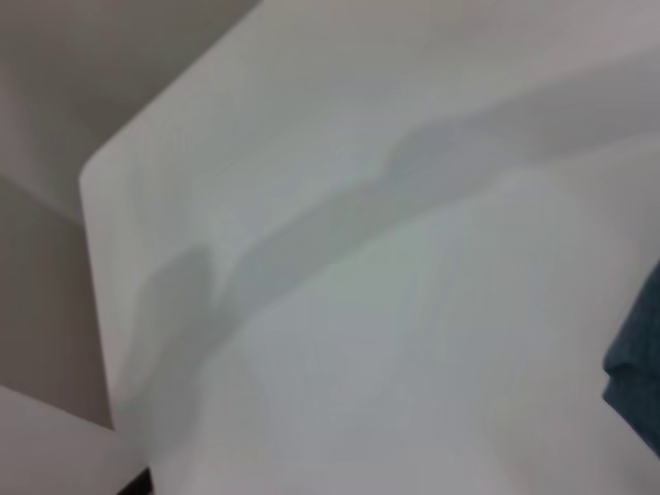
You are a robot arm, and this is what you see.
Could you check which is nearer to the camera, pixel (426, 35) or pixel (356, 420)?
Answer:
pixel (356, 420)
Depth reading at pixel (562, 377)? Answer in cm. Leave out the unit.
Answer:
27.9
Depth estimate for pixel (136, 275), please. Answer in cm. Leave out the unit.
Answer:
52.3
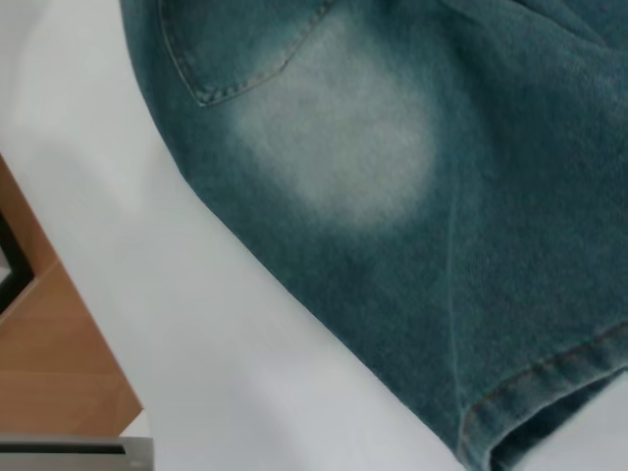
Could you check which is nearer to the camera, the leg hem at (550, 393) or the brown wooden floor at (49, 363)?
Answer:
leg hem
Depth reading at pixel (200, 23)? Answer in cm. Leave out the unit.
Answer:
38.0
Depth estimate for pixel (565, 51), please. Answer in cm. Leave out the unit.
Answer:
27.4
